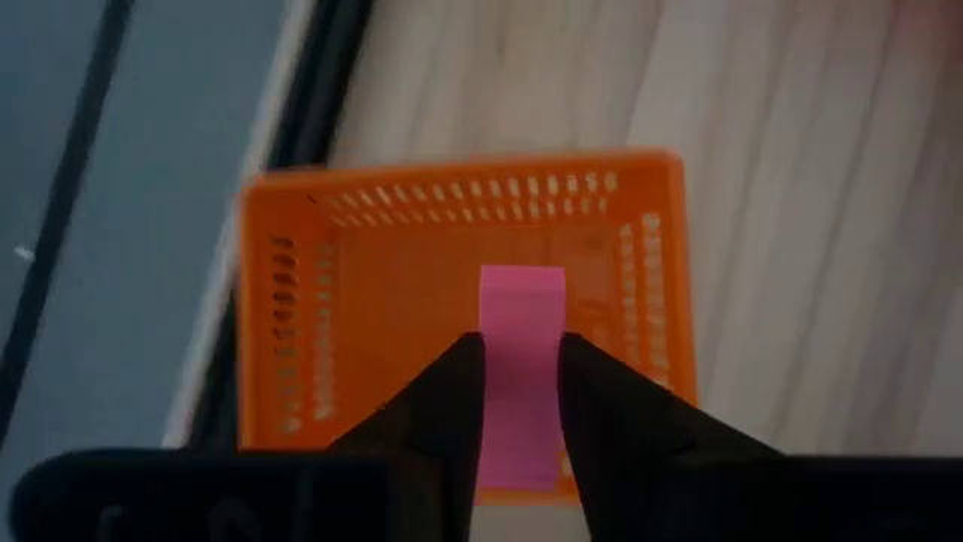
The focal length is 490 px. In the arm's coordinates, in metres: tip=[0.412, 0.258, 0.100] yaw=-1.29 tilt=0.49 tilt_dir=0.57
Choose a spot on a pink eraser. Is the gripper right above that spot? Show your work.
Pink eraser: pixel (522, 362)
Going straight down, the gripper lands at: (529, 360)
Error right in the image ~ -0.001 m
Error up in the image ~ 0.000 m
Image right, in the arm's axes = (cos(yaw), sin(yaw)) = (cos(-1.29), sin(-1.29)) = (0.277, -0.961)
Image up, in the arm's axes = (-sin(yaw), cos(yaw)) = (0.961, 0.277)
Move = error right * image right + error up * image up = -0.001 * (0.277, -0.961) + 0.000 * (0.961, 0.277) = (0.000, 0.001) m
Target = tip + move = (0.412, 0.258) + (0.000, 0.001) = (0.412, 0.259) m
Distance to move = sqrt(0.000**2 + 0.001**2) = 0.001 m
Lined up (within 0.02 m)? 0.001 < 0.02, so yes
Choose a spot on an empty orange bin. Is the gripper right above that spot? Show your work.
Empty orange bin: pixel (288, 303)
Going straight down, the gripper lands at: (529, 360)
Error right in the image ~ -0.098 m
Error up in the image ~ 0.018 m
Image right, in the arm's axes = (cos(yaw), sin(yaw)) = (cos(-1.29), sin(-1.29)) = (0.277, -0.961)
Image up, in the arm's axes = (-sin(yaw), cos(yaw)) = (0.961, 0.277)
Move = error right * image right + error up * image up = -0.098 * (0.277, -0.961) + 0.018 * (0.961, 0.277) = (-0.010, 0.099) m
Target = tip + move = (0.412, 0.258) + (-0.010, 0.099) = (0.402, 0.357) m
Distance to move = sqrt((-0.010)**2 + 0.099**2) = 0.100 m
Lined up (within 0.02 m)? 0.100 >= 0.02, so no
